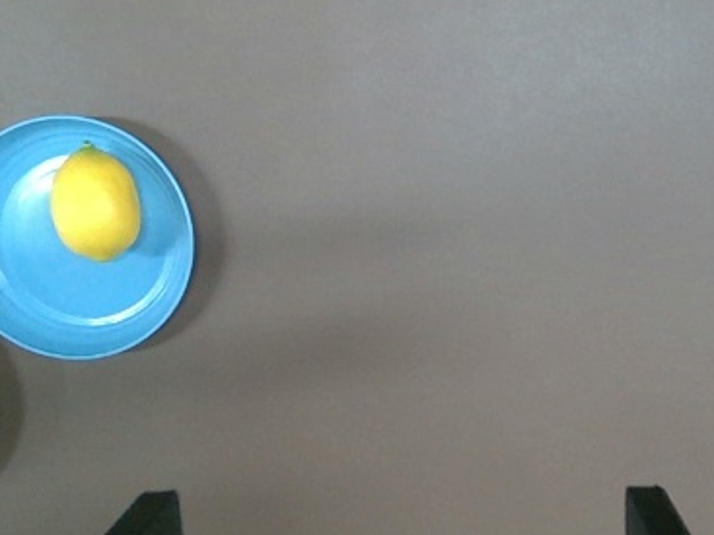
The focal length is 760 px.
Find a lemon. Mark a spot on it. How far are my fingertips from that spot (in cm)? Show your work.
Where the fingertips would meet: pixel (406, 499), depth ≈ 16.4 cm
Lemon: pixel (94, 201), depth ≈ 56.3 cm
Ahead = object depth − fingertip depth = 56.3 − 16.4 = 39.9 cm
Right of the fingertips ≈ -26.1 cm
Down from the fingertips ≈ -7.7 cm
Total distance = √(ahead² + right² + down²) = √(39.9² + (-26.1)² + (-7.7)²) = 48.3 cm
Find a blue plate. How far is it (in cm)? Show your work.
Position in the image: (59, 304)
Edges: (70, 115), (70, 358)
Size in pixels = 358 − 115 = 243 px
True size ≈ 19.6 cm
Depth = focal length × true size / size in pixels = 760 × 19.6 / 243 = 61.3 cm
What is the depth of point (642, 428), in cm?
64.4
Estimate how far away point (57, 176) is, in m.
0.572
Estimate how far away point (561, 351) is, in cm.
63.6
